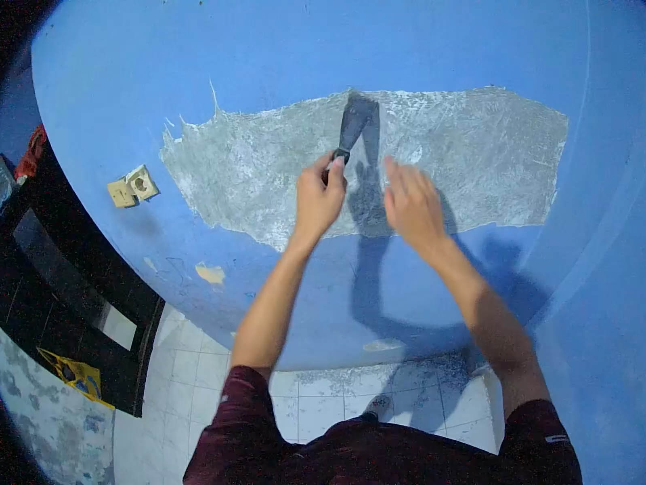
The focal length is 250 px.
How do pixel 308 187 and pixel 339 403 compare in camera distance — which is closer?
pixel 308 187

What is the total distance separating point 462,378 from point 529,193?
1.281 meters

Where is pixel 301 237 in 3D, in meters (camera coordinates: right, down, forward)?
(-0.029, -0.007, 0.340)

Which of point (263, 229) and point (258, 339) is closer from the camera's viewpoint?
point (258, 339)

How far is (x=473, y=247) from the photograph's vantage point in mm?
601

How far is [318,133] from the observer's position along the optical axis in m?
0.416

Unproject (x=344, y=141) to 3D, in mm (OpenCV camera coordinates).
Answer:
(30, -155, 357)

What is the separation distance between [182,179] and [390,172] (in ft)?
1.458

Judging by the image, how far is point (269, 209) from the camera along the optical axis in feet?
1.801

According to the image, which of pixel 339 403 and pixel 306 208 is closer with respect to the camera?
pixel 306 208

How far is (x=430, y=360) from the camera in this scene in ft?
4.478

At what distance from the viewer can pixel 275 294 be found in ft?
1.130

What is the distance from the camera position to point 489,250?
602 millimetres

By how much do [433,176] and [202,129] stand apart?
476mm

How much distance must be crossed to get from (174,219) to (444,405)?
5.241 feet

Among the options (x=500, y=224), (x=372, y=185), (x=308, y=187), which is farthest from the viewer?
(x=500, y=224)

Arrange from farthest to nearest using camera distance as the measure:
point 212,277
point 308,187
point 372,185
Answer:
point 212,277 > point 372,185 > point 308,187

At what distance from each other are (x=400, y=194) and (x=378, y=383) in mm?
1396

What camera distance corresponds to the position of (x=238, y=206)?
54.0 centimetres

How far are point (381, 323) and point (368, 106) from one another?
2.725 ft

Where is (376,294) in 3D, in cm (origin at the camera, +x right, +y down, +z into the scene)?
(17.4, 17.1, 79.0)

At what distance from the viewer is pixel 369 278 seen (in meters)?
0.724

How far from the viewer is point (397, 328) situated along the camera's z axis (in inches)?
39.20
